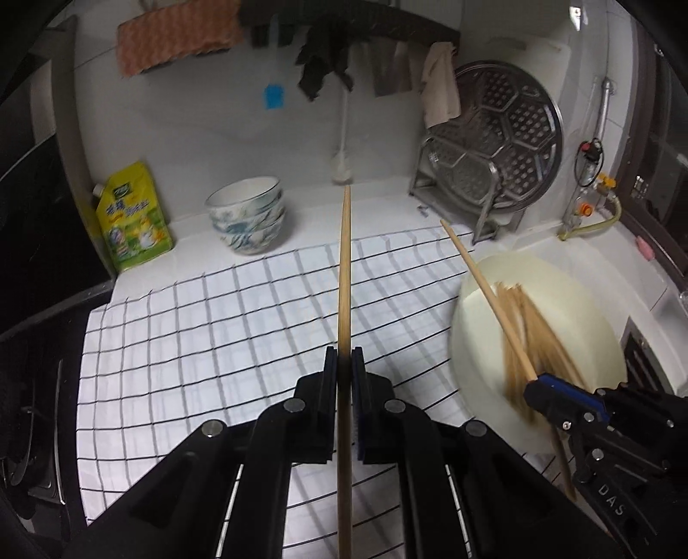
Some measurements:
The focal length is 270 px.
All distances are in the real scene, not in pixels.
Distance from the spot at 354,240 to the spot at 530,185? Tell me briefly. Estimated: 32.1 cm.
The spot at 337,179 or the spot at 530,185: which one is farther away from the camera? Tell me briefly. The spot at 337,179, it's more distant.
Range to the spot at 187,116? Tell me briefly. Estimated at 30.4 cm.
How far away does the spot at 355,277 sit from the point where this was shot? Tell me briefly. About 38.3 cm from the camera.
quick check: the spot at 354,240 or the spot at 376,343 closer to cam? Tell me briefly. It's the spot at 376,343.
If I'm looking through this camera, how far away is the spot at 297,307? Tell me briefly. I'd say 33.9 cm.
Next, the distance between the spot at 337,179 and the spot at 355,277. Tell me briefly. approx 23.9 cm
